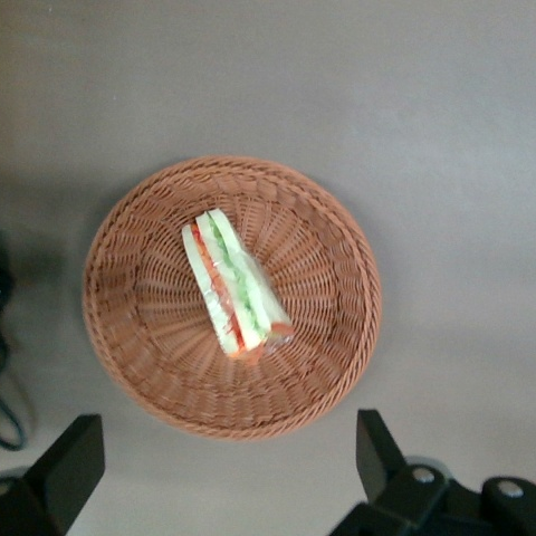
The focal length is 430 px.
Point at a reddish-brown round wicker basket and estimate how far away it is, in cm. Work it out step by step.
Pixel: (142, 369)
Endpoints: (128, 192), (338, 401)
Size in pixels = sqrt((338 - 128)^2 + (401 - 192)^2) = 296 px
Real size ≈ 29.0 cm
Distance from the camera = focal length * real size / size in pixels = 430 * 29.0 / 296 = 42.1 cm
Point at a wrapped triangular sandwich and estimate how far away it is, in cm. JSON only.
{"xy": [232, 283], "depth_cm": 37.8}
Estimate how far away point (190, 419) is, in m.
0.463
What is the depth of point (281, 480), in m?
0.541
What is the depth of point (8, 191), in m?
0.449
